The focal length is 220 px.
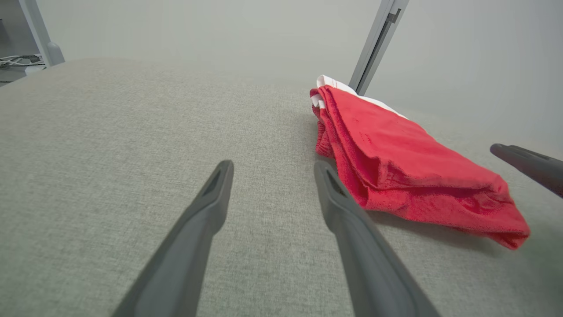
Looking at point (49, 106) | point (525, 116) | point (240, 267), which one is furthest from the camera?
point (525, 116)

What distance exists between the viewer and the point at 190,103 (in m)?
0.278

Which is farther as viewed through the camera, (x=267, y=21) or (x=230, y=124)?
(x=267, y=21)

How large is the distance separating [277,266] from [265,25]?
616 mm

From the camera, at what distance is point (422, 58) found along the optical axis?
0.628m

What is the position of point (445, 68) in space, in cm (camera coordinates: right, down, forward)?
(48.8, -24.2, 63.6)

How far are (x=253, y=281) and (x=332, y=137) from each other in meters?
0.129

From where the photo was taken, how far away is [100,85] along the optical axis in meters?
0.284

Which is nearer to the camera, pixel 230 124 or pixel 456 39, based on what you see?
pixel 230 124

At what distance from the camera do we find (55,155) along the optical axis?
181 millimetres

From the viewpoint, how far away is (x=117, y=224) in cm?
14.6

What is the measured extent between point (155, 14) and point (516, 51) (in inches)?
40.64

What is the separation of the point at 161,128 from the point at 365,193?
21.2cm

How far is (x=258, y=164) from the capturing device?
0.689 ft

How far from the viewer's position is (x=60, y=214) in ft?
0.475

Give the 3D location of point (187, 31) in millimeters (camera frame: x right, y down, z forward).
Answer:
(-275, -339, 610)

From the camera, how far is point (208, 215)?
0.253 ft

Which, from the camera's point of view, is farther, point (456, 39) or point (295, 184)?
point (456, 39)

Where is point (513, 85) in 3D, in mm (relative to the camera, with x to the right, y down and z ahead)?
(722, -198, 641)

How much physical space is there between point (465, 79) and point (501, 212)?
0.688 m

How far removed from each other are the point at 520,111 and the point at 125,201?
106.8 cm

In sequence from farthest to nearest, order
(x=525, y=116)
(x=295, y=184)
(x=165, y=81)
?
(x=525, y=116) → (x=165, y=81) → (x=295, y=184)

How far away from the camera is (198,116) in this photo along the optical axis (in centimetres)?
25.7
